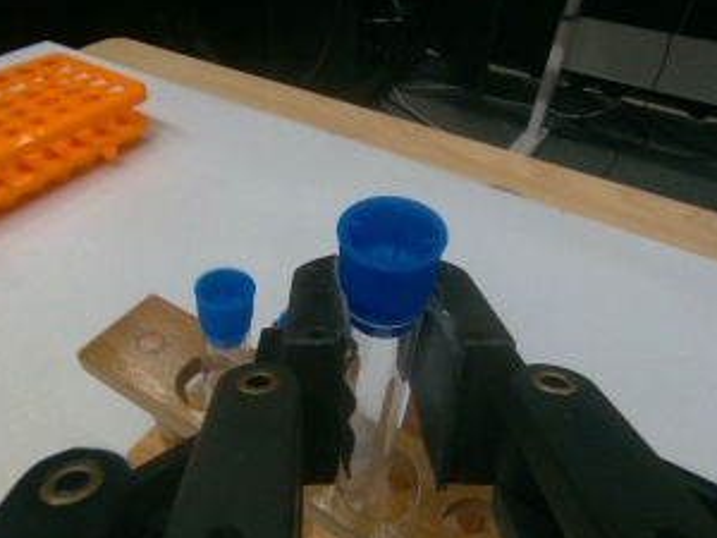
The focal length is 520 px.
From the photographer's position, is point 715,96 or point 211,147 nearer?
point 211,147

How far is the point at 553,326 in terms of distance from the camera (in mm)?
306

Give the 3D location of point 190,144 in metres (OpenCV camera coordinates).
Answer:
(-0.144, -0.106, 0.433)

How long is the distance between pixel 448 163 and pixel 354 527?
388mm

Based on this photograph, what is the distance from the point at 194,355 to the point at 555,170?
0.39 metres

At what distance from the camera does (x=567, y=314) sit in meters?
0.31

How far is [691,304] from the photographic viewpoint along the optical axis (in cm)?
32.6

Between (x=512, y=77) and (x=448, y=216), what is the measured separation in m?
1.97

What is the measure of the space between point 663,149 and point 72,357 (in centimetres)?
194.4

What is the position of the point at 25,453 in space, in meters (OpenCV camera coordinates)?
(-0.153, 0.084, 0.226)

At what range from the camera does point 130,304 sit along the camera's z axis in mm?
296

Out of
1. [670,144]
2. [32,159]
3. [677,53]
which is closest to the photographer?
[32,159]

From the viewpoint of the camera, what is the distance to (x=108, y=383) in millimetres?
165

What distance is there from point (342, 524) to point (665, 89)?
5.672ft

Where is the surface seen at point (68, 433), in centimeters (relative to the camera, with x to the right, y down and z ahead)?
(-13.7, 7.8, 23.5)

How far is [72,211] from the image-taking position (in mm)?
357

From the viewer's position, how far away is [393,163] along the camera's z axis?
42.6 cm

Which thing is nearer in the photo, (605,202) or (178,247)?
(178,247)

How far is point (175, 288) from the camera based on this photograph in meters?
0.31

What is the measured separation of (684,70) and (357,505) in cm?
170.7

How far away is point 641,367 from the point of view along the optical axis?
0.29 m

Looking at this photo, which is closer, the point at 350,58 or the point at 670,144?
the point at 350,58

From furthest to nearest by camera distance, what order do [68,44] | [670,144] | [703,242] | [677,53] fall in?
[670,144], [677,53], [68,44], [703,242]
